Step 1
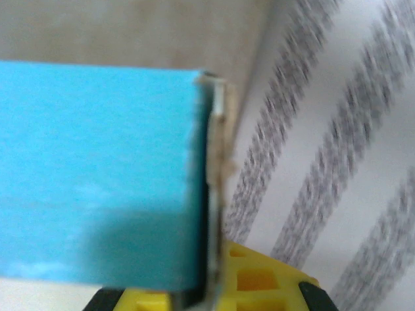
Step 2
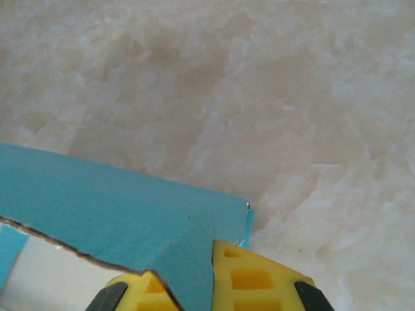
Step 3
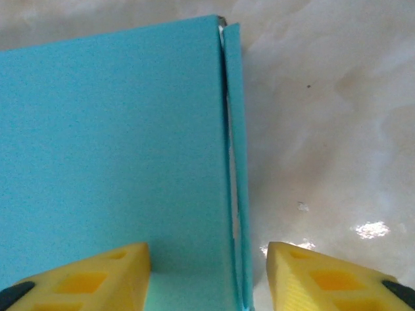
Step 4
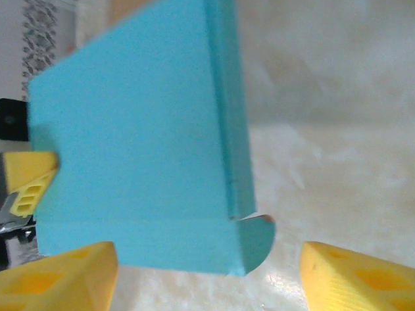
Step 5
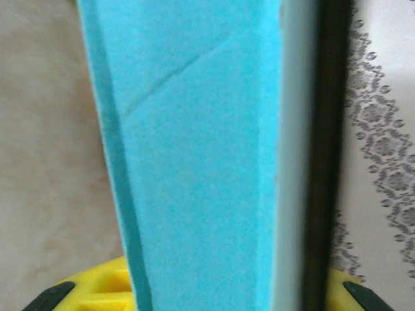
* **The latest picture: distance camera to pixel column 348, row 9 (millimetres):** 439
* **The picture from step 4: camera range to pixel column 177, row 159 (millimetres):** 140
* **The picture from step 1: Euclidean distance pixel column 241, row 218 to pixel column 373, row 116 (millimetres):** 347
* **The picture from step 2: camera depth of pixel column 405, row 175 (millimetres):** 195
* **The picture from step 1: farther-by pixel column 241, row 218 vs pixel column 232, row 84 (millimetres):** 147
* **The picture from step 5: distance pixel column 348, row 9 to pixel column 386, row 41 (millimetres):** 85
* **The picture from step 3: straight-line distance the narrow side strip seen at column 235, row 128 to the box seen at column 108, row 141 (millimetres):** 46
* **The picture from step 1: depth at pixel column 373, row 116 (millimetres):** 404
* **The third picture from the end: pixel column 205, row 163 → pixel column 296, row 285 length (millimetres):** 44
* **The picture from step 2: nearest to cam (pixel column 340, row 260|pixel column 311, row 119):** pixel column 340, row 260
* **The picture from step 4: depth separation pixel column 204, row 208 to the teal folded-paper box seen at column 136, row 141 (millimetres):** 28
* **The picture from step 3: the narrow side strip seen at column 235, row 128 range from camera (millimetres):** 87
